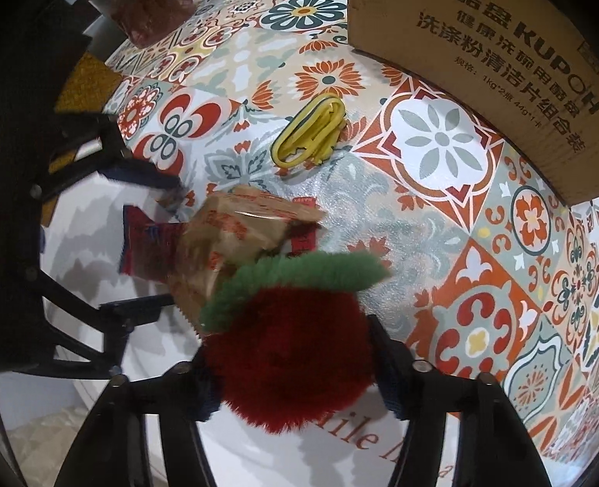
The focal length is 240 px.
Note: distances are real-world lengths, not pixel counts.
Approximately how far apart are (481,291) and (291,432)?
0.154 meters

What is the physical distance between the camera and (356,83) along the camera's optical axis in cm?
14.4

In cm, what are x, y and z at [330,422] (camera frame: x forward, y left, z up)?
(12.1, -2.0, -11.4)

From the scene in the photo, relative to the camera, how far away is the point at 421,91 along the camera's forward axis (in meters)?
0.134

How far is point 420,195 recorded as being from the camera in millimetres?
128

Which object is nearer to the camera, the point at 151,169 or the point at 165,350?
the point at 151,169

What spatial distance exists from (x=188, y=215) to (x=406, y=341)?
163mm

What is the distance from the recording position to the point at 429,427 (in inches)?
1.74

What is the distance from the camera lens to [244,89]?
0.525ft

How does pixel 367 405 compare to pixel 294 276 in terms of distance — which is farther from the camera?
pixel 367 405

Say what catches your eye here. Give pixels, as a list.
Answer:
- green leaf [289, 272]
- cardboard box [510, 69]
- brown packet [228, 243]

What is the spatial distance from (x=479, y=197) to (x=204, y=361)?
0.179 metres

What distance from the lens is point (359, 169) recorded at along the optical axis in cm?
13.6

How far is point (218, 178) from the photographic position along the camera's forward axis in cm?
15.2

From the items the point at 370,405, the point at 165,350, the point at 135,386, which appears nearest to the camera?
the point at 135,386

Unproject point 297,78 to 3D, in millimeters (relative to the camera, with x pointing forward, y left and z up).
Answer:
(153, 2, 129)

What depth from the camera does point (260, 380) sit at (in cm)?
7.6

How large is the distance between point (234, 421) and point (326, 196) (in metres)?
0.167
